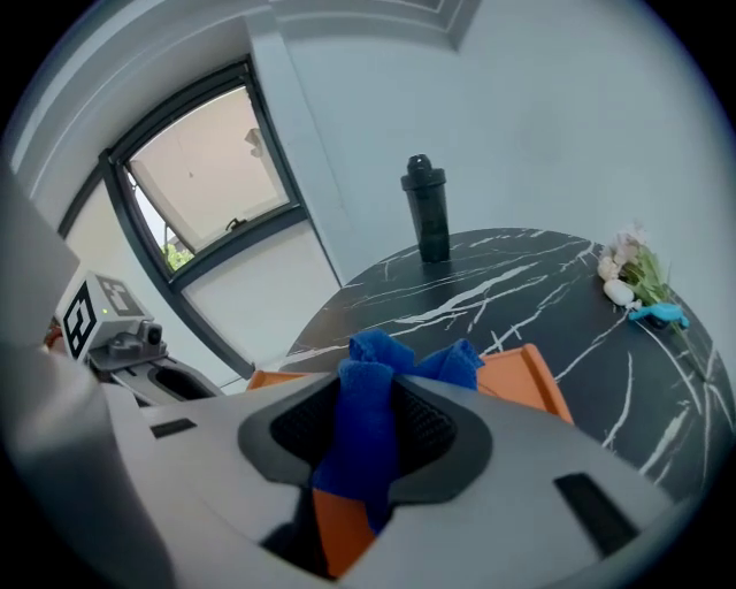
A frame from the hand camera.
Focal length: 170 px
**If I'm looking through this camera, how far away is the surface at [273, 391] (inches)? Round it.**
3in

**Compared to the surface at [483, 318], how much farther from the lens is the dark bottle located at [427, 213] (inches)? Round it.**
4in

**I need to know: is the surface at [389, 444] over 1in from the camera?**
yep

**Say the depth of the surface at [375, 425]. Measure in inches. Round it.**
3in

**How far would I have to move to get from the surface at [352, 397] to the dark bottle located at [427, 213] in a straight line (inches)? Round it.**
13in

